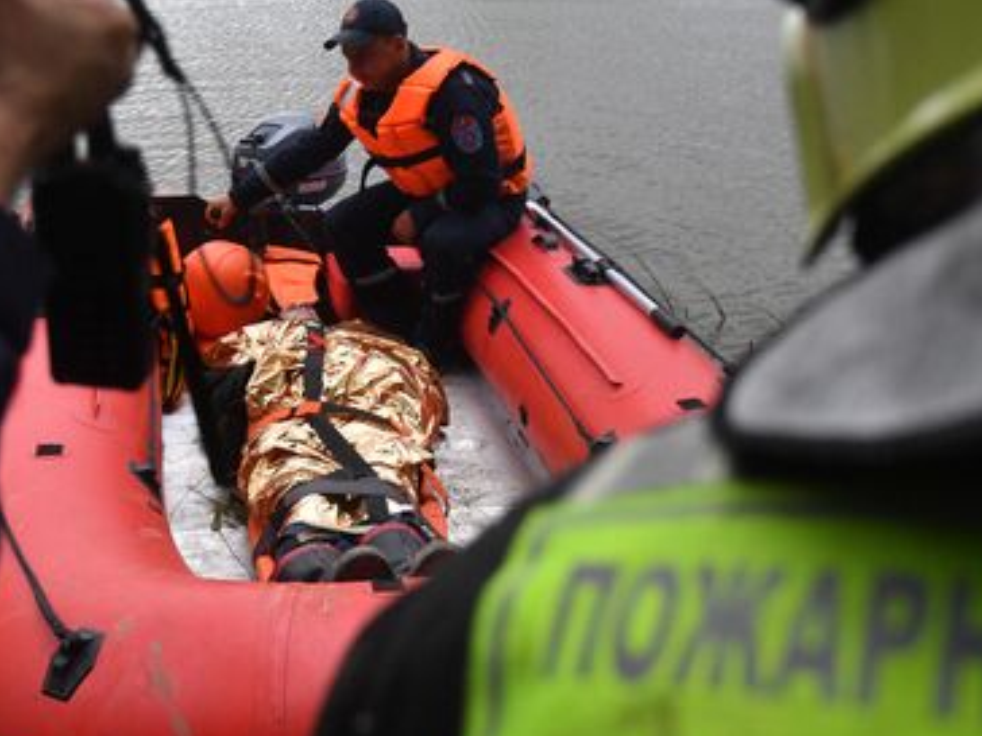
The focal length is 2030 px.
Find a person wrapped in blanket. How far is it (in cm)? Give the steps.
Position in the image: (325, 440)
Edges: (211, 243), (400, 578)
Apparent size = √((400 − 211)² + (578 − 243)²) = 385 px
Physical size ≈ 92.5 cm
Depth = focal length × physical size ÷ apparent size = 2030 × 92.5 ÷ 385 = 487.7 cm
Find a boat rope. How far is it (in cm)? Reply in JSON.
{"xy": [68, 640], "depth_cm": 409.4}
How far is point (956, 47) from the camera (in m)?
2.362
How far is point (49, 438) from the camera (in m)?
4.848
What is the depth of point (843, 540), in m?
2.306
